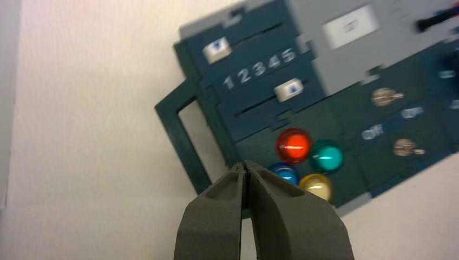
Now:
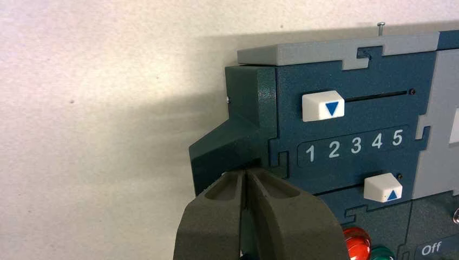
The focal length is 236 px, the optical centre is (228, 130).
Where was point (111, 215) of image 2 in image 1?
hidden
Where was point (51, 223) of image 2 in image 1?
hidden
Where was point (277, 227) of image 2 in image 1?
on the gripper
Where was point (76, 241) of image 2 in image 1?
hidden
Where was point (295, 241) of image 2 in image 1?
on the gripper
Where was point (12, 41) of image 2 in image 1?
out of view
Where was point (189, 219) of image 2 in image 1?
on the gripper
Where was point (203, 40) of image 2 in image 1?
out of view
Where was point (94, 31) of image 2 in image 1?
out of view
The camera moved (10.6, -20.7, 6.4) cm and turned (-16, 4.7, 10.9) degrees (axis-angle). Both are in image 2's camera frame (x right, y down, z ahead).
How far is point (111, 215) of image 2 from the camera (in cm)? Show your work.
Same point in image 1: hidden, so can't triangulate
Depth ~ 20.8 cm
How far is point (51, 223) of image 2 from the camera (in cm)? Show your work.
Same point in image 1: hidden, so can't triangulate
Depth ~ 19.8 cm
